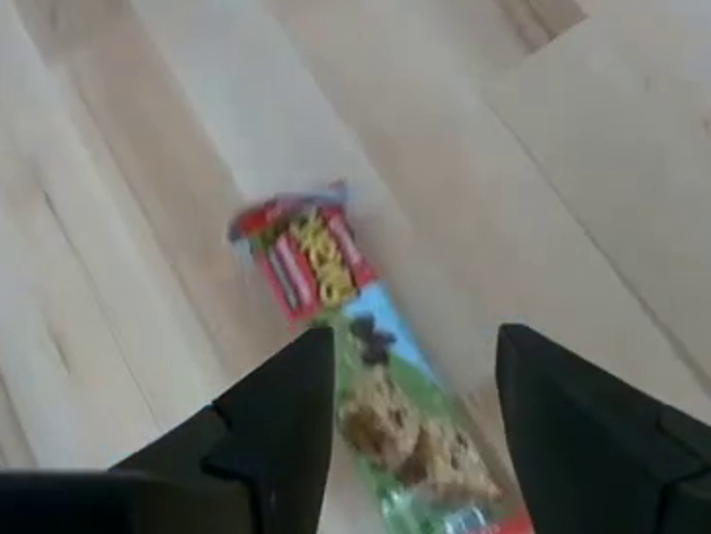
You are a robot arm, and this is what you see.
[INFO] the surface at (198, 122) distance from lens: 23 cm
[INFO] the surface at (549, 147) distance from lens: 20 cm
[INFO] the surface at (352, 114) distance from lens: 22 cm
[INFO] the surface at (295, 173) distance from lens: 22 cm
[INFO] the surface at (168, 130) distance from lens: 23 cm
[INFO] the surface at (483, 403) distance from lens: 19 cm
